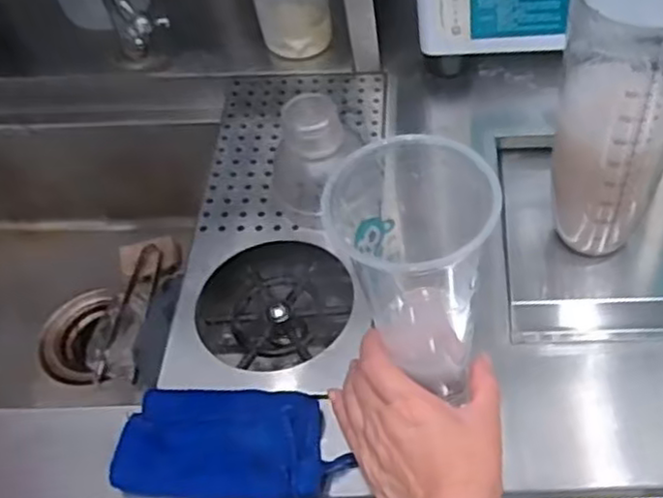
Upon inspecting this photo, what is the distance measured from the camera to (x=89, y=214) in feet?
2.793

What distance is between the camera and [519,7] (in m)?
0.580

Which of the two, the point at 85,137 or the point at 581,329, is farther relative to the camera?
the point at 85,137

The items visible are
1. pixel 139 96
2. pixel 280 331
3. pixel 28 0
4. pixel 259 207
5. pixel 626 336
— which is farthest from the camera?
pixel 28 0

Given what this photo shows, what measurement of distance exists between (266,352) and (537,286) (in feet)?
0.877

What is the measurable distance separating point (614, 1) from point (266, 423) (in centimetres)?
37.8

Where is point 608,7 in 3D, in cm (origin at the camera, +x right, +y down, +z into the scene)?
(20.0, -17.4, 47.8)

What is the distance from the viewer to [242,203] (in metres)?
0.598

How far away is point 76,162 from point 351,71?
0.318 m

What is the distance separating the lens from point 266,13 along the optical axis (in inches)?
26.01

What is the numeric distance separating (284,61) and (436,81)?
0.506ft

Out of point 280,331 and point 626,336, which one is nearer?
point 280,331

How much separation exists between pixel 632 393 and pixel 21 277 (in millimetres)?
677

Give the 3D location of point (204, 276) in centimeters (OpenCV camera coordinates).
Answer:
(-9.3, 2.4, 56.3)

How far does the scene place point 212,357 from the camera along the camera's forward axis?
505 millimetres

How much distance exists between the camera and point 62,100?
28.88 inches

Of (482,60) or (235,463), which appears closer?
(235,463)

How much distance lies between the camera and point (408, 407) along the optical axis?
39.1 cm

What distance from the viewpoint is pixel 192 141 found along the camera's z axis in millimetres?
778

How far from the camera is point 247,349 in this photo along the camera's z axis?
529 mm

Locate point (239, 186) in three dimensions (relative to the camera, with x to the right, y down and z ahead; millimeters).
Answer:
(-71, -50, 607)

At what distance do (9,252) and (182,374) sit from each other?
0.420 m

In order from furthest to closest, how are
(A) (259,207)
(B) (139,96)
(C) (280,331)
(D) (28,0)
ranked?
(D) (28,0), (B) (139,96), (A) (259,207), (C) (280,331)
